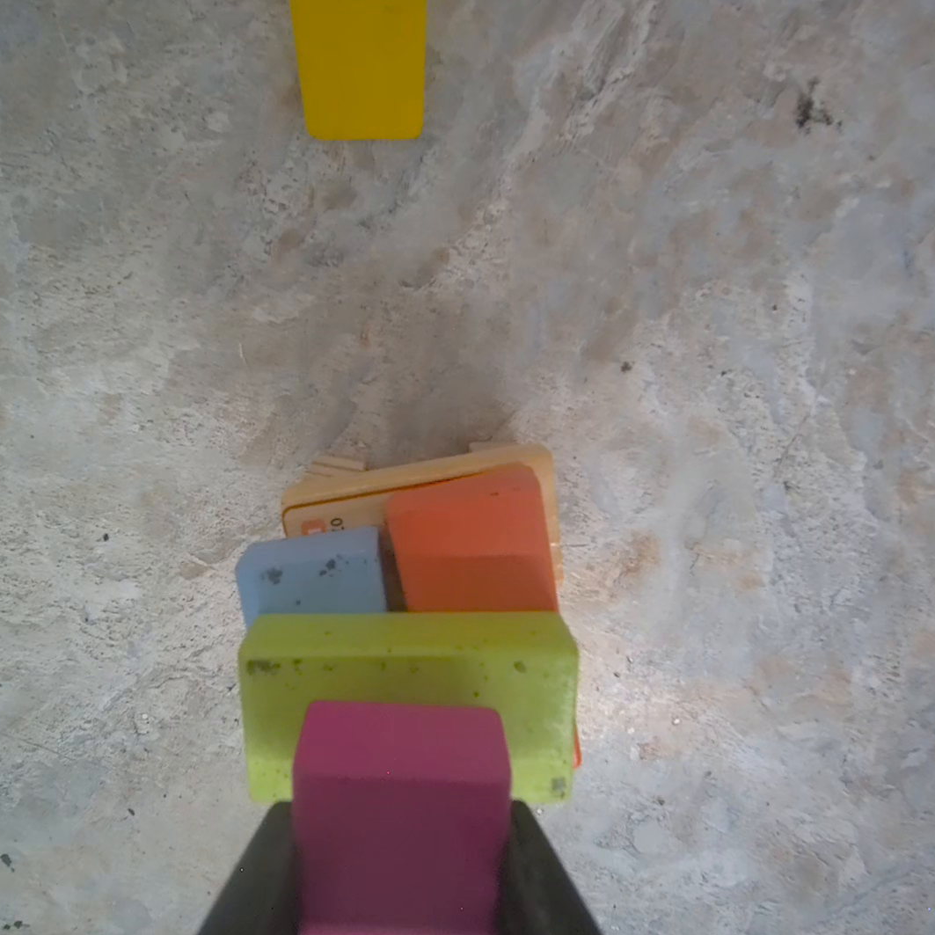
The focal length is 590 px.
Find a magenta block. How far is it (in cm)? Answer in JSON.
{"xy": [401, 863], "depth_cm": 8.3}
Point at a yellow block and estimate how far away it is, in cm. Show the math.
Position in the image: (361, 29)
Endpoints: (294, 35), (426, 35)
Size in the image = 426 - 294 = 132 px
Actual size ~ 2.9 cm
Depth = focal length * actual size / size in the image = 590 * 2.9 / 132 = 13.0 cm
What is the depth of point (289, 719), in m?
0.106
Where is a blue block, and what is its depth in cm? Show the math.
Position in the image: (309, 574)
Endpoints: (237, 588), (383, 568)
Size in the image = sqrt((383 - 237)**2 + (588 - 568)**2) = 147 px
Actual size ~ 2.9 cm
Depth = focal length * actual size / size in the image = 590 * 2.9 / 147 = 11.6 cm
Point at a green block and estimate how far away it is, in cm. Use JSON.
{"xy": [405, 669], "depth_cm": 10.4}
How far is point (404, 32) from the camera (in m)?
0.130
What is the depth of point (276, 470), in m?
0.172
